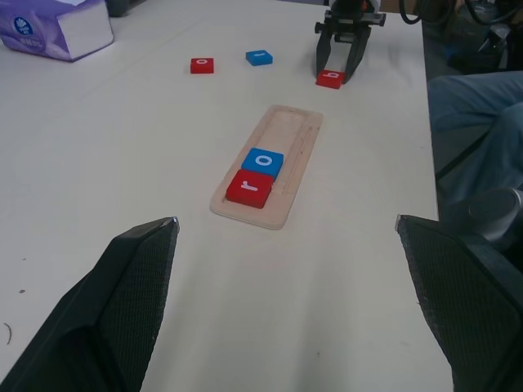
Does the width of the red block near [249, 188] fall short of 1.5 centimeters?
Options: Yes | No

No

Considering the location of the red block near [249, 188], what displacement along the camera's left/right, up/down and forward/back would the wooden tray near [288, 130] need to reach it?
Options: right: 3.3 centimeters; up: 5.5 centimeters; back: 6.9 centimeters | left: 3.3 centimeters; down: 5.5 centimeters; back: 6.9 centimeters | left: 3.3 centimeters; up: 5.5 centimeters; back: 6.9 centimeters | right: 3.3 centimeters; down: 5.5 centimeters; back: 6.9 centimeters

left: 3.3 centimeters; down: 5.5 centimeters; back: 6.9 centimeters

